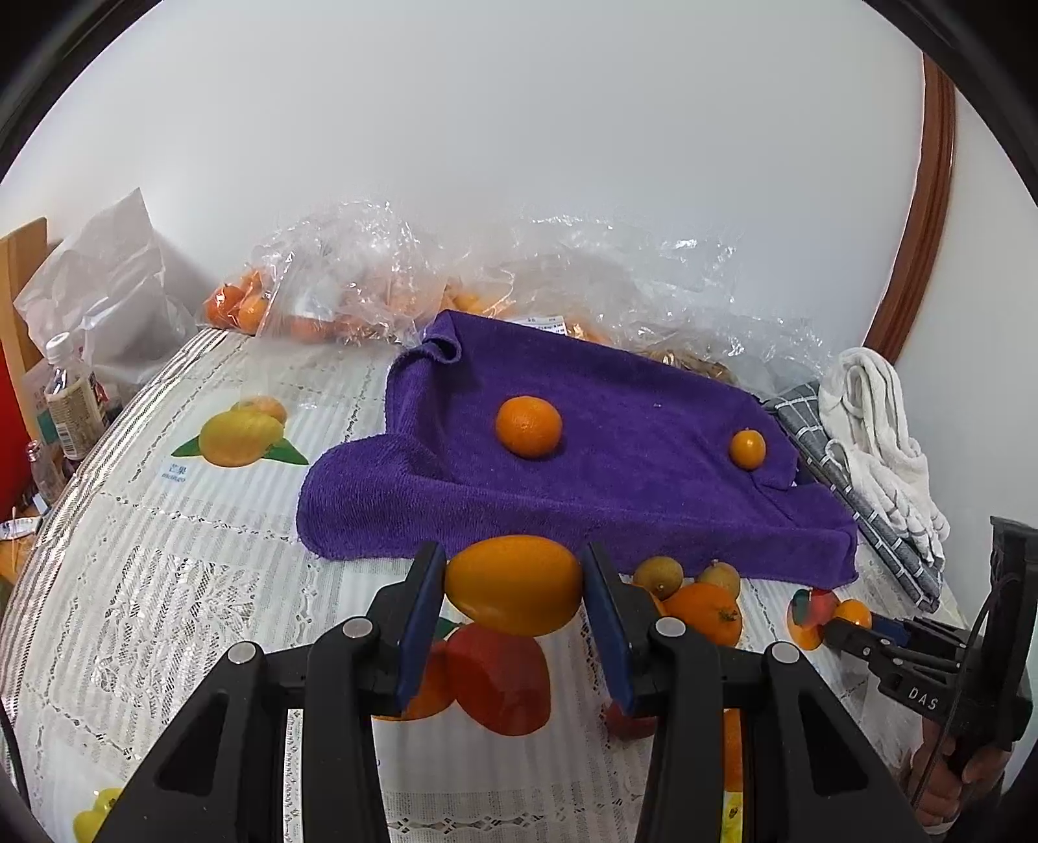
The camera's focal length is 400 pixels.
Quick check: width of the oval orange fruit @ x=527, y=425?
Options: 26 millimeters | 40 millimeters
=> 40 millimeters
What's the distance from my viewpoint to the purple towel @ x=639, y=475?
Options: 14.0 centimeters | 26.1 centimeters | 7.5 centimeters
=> 26.1 centimeters
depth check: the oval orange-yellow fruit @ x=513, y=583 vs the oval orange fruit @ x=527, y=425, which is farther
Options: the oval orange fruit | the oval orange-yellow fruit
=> the oval orange fruit
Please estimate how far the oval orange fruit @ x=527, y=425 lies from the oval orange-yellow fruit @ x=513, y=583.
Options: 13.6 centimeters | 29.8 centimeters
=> 13.6 centimeters
